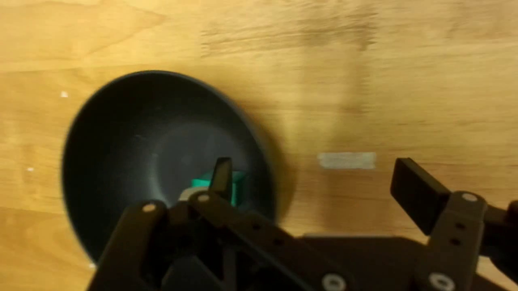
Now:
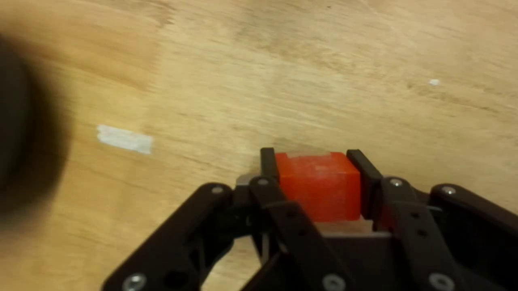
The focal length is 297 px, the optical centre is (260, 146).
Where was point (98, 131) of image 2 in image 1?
[320, 159]
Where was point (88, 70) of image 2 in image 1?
[296, 107]
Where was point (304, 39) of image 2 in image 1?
out of view
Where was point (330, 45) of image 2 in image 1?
out of view
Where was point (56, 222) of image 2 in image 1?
hidden
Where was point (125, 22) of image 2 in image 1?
[323, 54]
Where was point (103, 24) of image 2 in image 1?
[302, 62]
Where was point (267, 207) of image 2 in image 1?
on the gripper
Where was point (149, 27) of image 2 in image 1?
[349, 52]
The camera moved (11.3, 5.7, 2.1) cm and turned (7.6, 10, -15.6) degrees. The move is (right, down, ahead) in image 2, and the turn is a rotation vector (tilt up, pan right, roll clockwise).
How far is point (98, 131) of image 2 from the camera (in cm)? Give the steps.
In image 1: (320, 159)
Lens distortion: small
With the camera's turn undone = (320, 159) rotated by (-7.6, -10, 15.6) degrees = (257, 207)
Parallax in x = 257 - 98 = 159 px
Pixels from centre = 257 - 260 = -3 px
Depth = (focal length × move right - pixels from centre × move ahead) / parallax = (297 × 11.3 - (-3) × 2.1) / 159 = (3356.1 - (-6.3)) / 159 = 3362.4 / 159 = 21.1 cm
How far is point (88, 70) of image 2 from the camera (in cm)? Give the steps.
In image 1: (296, 107)
Lens distortion: small
With the camera's turn undone = (296, 107) rotated by (-7.6, -10, 15.6) degrees = (248, 150)
Parallax in x = 248 - 88 = 160 px
Pixels from centre = 248 - 260 = -12 px
Depth = (focal length × move right - pixels from centre × move ahead) / parallax = (297 × 11.3 - (-12) × 2.1) / 160 = (3356.1 - (-25.2)) / 160 = 3381.3 / 160 = 21.1 cm
